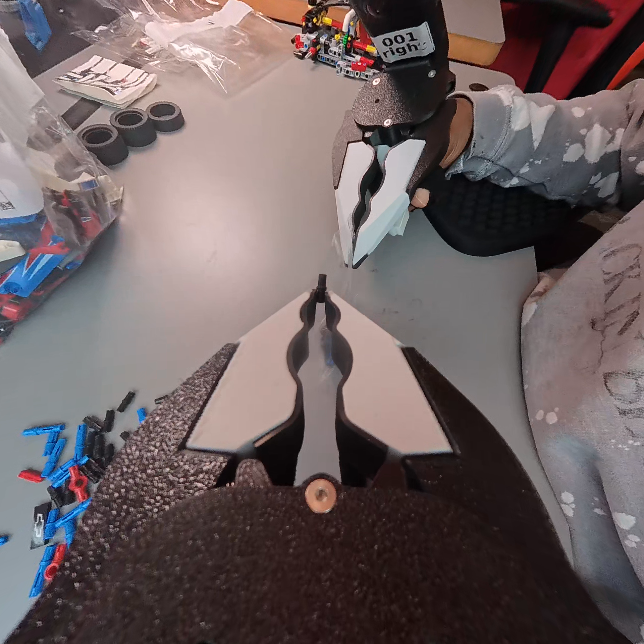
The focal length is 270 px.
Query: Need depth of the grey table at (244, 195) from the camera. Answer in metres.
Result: approx. 0.317 metres
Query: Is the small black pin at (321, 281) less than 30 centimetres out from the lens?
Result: yes
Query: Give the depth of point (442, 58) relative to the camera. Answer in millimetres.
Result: approx. 203 millimetres
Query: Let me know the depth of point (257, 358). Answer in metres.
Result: approx. 0.091 metres
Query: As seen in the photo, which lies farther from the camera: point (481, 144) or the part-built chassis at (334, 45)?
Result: the part-built chassis at (334, 45)
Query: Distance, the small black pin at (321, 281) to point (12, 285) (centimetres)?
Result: approx. 24.0 centimetres
